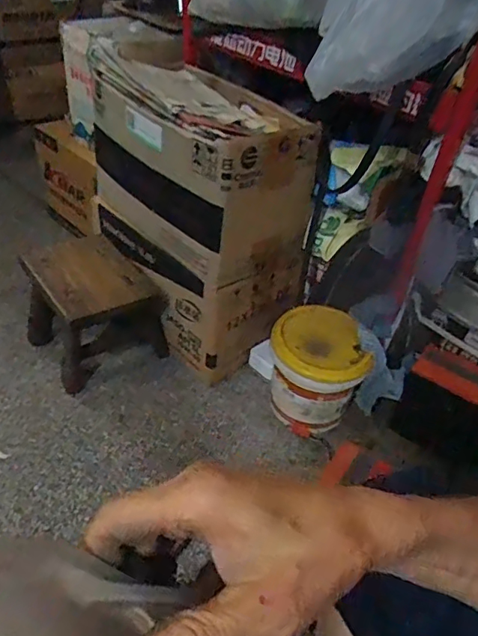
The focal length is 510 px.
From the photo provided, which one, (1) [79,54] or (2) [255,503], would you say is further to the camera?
(1) [79,54]

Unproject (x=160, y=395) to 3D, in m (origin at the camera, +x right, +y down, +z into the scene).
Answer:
(-0.152, 0.150, 0.993)

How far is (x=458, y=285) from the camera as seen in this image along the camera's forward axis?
0.849 metres

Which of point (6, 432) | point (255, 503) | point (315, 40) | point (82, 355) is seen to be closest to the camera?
point (255, 503)

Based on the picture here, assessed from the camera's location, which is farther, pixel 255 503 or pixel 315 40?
pixel 315 40

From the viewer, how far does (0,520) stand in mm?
766

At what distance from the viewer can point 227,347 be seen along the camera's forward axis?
1.014 m

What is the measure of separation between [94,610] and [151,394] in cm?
80.6

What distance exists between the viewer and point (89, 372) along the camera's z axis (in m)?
1.023

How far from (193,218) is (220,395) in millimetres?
351

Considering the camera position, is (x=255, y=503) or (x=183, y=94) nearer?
(x=255, y=503)

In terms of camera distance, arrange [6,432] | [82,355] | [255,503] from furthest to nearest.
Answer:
[82,355] → [6,432] → [255,503]

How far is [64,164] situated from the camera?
1.326m

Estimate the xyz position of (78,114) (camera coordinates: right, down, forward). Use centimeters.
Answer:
(-38.5, -48.9, 122.9)

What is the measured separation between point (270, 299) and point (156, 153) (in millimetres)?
349

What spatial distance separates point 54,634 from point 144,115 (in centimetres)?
79.2

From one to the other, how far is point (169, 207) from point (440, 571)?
729 mm

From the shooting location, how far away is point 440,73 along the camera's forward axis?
67.9 centimetres

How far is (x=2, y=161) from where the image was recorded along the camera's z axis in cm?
178.9

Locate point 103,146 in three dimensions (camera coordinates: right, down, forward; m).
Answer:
(-0.263, -0.332, 0.990)

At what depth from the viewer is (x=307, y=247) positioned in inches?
37.97

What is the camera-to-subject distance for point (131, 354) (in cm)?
106.4

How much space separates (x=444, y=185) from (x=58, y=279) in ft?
2.235
